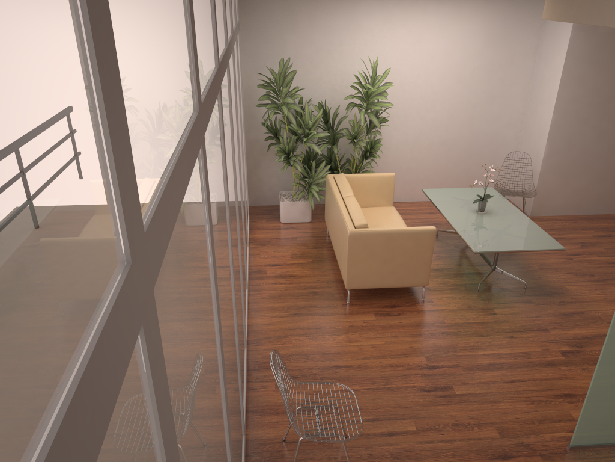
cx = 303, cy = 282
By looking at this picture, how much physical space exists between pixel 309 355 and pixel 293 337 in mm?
320

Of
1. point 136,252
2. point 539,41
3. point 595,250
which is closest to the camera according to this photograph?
point 136,252

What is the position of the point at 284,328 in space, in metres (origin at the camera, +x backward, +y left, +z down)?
(-5.02, 0.18, 0.43)

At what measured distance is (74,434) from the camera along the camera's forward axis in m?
0.48

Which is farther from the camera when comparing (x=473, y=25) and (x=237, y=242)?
(x=473, y=25)

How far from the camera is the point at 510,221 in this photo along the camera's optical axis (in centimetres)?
588

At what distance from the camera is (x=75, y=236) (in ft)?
1.73

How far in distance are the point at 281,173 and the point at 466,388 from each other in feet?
14.6

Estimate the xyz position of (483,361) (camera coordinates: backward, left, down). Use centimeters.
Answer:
(-459, -156, 68)

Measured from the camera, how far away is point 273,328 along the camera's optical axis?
502cm

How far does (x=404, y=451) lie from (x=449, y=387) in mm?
833

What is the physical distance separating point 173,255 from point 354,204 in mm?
4586

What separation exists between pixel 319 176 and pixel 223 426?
5.24 meters

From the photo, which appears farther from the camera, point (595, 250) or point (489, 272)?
point (595, 250)

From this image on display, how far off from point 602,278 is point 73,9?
6.42 meters

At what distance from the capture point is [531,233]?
558cm

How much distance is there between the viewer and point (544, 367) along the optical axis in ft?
14.8

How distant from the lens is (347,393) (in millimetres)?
4219

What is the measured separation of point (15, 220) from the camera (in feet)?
1.32

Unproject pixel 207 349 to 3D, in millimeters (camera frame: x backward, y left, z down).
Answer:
(-1650, 299, 209)

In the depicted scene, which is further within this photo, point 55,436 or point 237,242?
point 237,242

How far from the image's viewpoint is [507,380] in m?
4.36

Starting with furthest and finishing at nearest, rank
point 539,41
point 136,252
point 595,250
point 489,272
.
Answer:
point 539,41 > point 595,250 > point 489,272 > point 136,252
